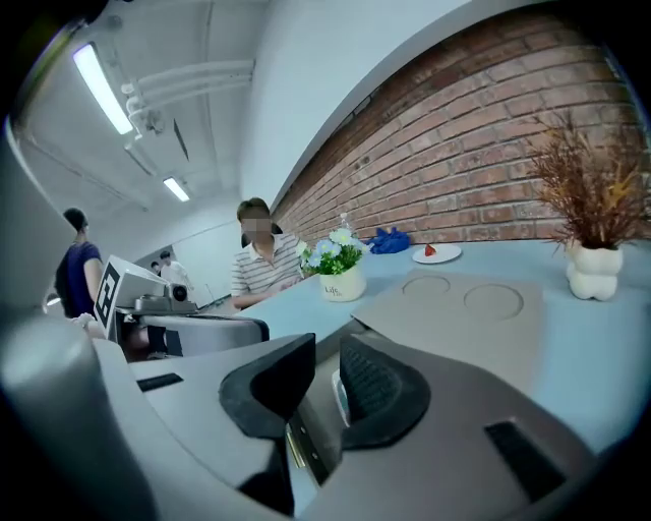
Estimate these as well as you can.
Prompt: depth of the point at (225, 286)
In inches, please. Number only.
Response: 156

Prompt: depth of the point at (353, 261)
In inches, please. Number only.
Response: 15

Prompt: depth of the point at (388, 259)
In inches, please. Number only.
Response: 23

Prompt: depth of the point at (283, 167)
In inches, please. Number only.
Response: 44

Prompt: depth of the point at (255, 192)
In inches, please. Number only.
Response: 87

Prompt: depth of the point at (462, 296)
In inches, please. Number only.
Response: 7

